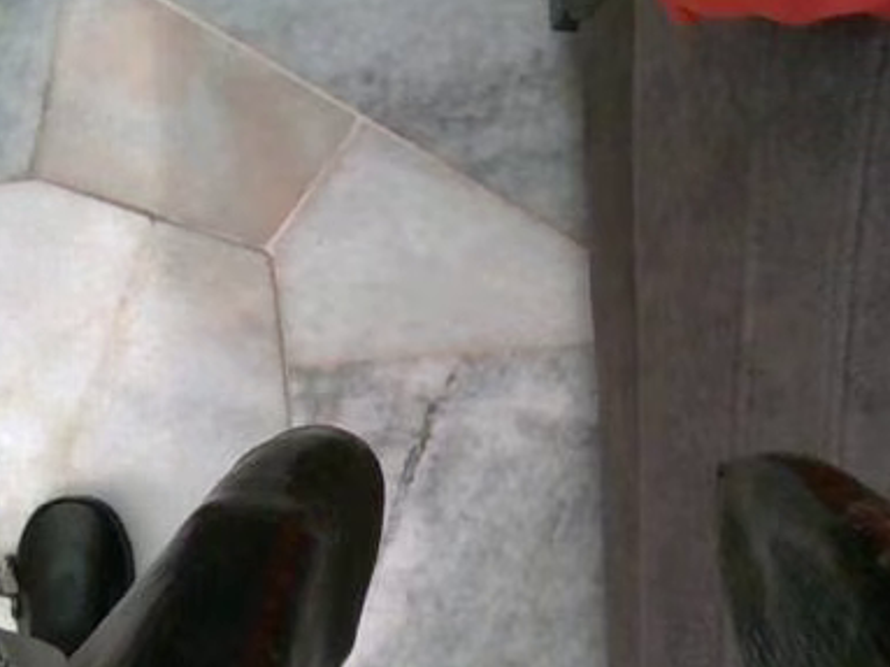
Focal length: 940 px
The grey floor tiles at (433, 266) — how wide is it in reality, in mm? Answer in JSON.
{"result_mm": 145}
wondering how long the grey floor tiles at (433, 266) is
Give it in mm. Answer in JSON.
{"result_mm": 210}
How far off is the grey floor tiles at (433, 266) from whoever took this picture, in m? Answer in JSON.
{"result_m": 0.675}
